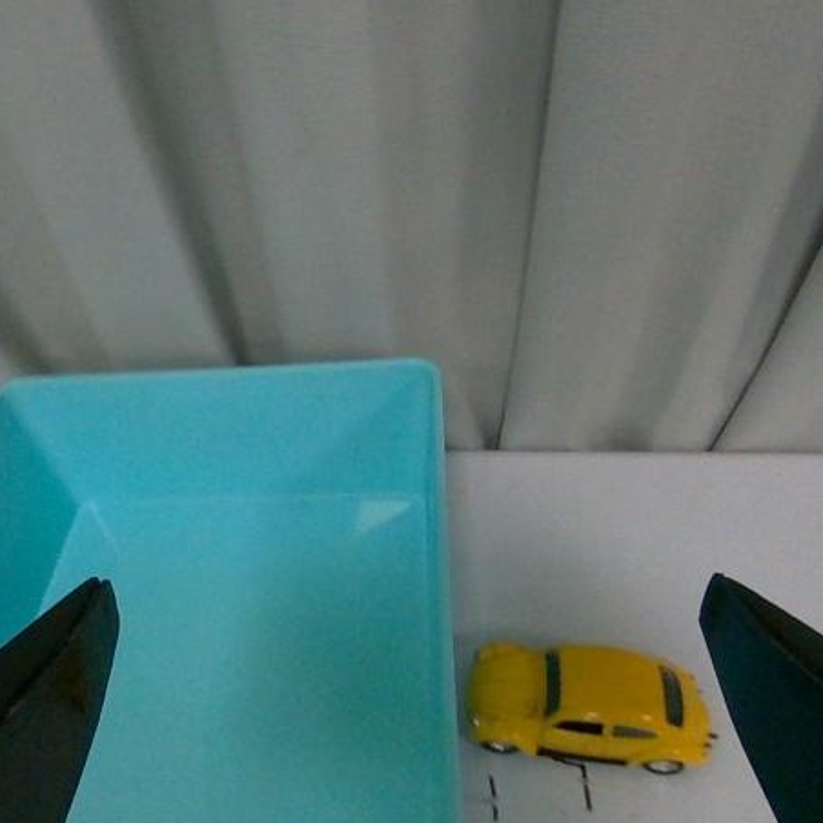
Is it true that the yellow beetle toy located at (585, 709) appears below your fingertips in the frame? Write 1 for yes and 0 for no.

1

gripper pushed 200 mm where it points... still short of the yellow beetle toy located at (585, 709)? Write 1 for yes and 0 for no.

0

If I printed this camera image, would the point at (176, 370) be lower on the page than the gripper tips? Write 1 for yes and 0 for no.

0

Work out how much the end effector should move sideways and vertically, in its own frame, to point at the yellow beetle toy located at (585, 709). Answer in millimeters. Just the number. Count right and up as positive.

97, -183

